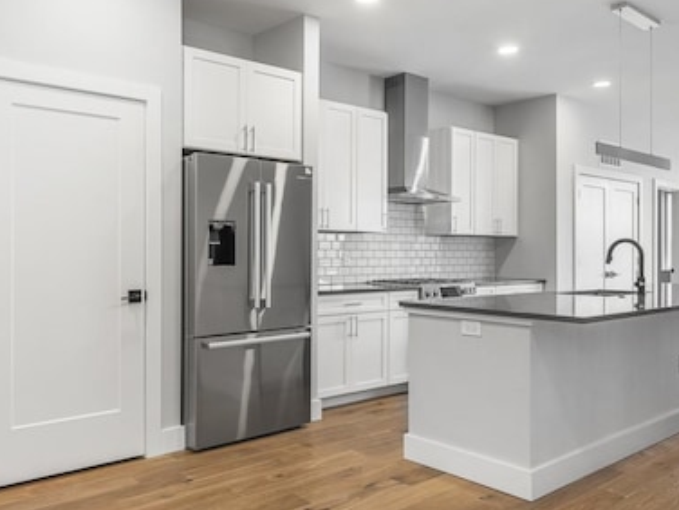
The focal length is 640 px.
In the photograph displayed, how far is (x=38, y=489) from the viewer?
3.13m

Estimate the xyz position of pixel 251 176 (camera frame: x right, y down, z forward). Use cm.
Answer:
(-56, -50, 402)

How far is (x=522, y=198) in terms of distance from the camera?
23.2 feet

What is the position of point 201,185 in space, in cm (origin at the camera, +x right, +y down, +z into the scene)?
(-82, -41, 375)

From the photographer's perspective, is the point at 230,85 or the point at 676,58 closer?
the point at 230,85

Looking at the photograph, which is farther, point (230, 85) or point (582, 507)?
point (230, 85)

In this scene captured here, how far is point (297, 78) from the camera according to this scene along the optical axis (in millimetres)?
4509

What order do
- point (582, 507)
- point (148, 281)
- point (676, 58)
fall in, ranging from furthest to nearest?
point (676, 58)
point (148, 281)
point (582, 507)

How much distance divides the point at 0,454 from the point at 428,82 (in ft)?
16.0

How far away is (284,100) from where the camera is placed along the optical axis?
174 inches

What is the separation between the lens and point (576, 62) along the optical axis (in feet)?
18.9

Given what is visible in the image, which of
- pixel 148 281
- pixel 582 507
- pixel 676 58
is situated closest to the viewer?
pixel 582 507

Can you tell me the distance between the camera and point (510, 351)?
3.18m

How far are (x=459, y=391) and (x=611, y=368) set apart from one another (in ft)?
3.10

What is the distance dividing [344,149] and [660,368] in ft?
9.16

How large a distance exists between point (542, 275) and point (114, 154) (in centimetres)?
487

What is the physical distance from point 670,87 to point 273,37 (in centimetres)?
420

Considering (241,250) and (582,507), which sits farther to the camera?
(241,250)

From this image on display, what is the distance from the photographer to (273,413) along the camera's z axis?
4129 millimetres

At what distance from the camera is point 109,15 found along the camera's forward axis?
137 inches

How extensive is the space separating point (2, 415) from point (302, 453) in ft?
5.46

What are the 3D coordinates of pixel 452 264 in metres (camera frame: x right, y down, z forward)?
(1.20, 0.11, 6.89)

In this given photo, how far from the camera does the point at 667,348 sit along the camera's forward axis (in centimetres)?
424
